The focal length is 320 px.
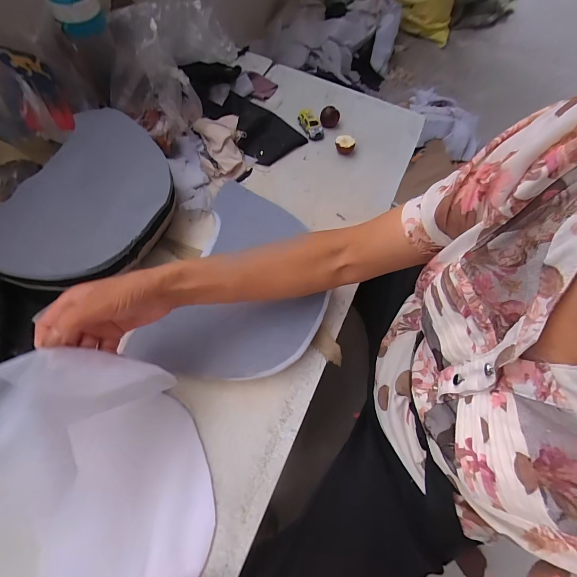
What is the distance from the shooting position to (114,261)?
39.7cm

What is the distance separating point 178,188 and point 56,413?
362 millimetres

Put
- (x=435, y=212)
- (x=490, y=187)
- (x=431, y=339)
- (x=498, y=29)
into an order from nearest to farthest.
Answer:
(x=490, y=187)
(x=435, y=212)
(x=431, y=339)
(x=498, y=29)

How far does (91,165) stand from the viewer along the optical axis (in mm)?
445

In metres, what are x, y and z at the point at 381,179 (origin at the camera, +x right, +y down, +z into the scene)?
(0.164, -0.192, 0.559)

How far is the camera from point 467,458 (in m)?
0.247

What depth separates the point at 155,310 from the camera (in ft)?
1.025

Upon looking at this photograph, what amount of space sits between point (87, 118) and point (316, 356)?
47.4 centimetres

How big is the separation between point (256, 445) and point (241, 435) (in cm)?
2.2

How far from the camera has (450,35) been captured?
142.7 cm

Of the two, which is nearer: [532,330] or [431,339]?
[532,330]

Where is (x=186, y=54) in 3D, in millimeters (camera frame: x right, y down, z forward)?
(-178, -410, 556)

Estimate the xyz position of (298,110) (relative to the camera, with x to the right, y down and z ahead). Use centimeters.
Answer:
(1.9, -33.6, 59.7)

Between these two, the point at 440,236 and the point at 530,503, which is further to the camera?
the point at 440,236

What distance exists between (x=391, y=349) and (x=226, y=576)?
329 millimetres

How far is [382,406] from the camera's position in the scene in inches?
17.56

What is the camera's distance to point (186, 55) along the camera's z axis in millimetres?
556

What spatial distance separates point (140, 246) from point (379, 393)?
389 mm

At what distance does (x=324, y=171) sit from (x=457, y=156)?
81.5cm

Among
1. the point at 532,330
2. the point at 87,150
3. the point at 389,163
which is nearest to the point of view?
the point at 532,330

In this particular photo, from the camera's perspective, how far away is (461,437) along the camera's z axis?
0.257m

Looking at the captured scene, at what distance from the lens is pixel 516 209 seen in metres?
0.225

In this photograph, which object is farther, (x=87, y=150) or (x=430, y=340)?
(x=87, y=150)
